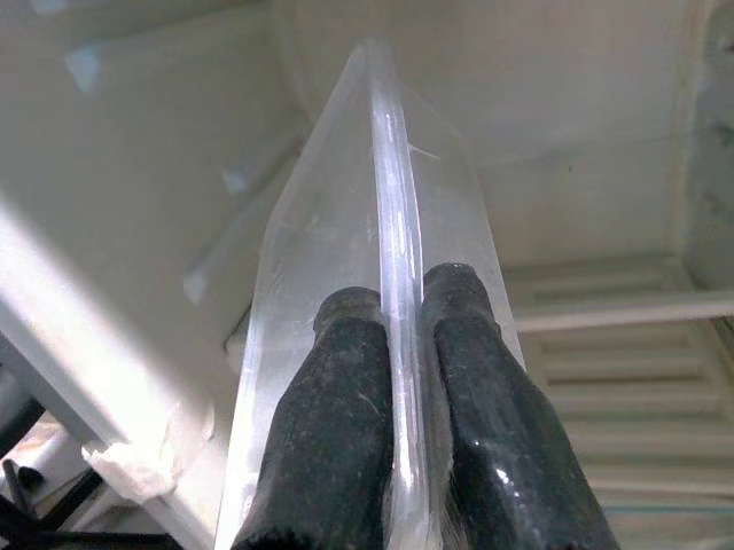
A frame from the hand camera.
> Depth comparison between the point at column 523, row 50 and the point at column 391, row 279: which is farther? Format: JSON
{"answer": "point at column 523, row 50"}
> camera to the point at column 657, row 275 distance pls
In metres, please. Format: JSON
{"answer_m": 0.446}
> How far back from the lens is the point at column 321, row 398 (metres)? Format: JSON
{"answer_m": 0.061}
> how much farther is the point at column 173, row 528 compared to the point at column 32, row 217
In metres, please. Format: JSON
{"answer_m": 0.076}
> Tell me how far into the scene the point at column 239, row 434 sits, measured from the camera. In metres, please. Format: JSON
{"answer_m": 0.169}
